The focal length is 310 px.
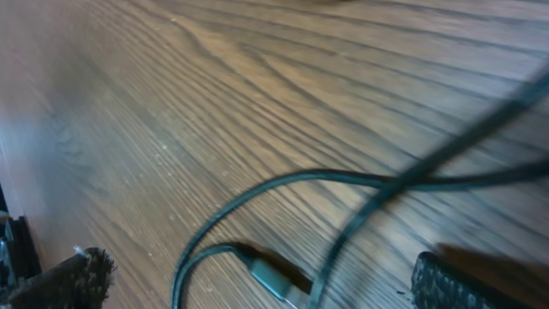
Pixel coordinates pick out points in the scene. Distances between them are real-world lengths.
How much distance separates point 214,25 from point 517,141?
15.8 cm

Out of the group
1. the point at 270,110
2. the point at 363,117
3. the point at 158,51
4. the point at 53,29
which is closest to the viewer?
the point at 363,117

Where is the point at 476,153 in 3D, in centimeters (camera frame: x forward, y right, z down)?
(9.9, 6.4, 0.0)

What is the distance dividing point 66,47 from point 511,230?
0.43 m

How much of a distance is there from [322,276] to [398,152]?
0.202 feet

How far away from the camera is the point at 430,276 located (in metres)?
0.09

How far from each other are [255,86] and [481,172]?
4.15 inches

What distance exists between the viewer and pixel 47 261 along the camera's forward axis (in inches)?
14.98

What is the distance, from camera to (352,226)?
12.4 cm

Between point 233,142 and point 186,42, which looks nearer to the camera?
point 233,142

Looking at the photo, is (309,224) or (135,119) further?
(135,119)

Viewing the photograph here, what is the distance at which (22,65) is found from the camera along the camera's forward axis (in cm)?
48.6

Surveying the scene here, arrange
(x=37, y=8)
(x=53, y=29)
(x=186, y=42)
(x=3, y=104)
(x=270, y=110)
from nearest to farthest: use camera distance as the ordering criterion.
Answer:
(x=270, y=110)
(x=186, y=42)
(x=53, y=29)
(x=37, y=8)
(x=3, y=104)

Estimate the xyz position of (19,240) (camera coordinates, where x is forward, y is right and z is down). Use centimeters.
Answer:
(42.1, -36.3, 12.3)

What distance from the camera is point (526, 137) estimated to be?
91 mm

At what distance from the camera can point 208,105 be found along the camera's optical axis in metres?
0.18

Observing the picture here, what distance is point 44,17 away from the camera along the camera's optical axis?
1.335 feet

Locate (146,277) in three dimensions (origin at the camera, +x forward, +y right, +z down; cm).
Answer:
(22.4, -9.5, 9.2)

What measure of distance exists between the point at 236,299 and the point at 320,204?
0.08 m

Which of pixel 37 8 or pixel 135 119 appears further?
pixel 37 8

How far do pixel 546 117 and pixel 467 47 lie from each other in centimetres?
3.1

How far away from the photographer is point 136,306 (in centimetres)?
23.3

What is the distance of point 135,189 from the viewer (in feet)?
0.78
